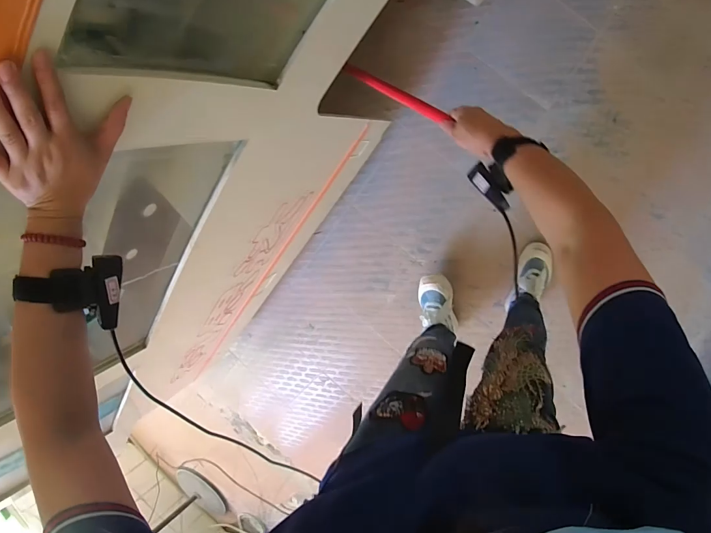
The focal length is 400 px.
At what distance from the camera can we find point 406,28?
1011mm

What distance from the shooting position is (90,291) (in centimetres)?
30.1

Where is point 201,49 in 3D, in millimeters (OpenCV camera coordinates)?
(-185, -262, 409)

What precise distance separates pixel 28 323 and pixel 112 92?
20.5 centimetres

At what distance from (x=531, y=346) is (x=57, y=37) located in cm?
80.5

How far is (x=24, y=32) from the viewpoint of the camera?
0.16 m

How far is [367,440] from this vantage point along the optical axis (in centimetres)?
57.8

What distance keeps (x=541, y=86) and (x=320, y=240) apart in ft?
2.87

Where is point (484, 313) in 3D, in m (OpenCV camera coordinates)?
(0.413, 0.156, 1.229)

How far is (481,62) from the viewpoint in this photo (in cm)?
100.5

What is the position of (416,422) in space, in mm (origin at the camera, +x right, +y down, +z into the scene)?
(100, 248, 597)

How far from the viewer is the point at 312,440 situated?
173.1 centimetres

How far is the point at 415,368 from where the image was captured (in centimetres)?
73.6

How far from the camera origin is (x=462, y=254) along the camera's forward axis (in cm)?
122.4

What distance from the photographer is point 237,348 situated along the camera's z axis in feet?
5.48
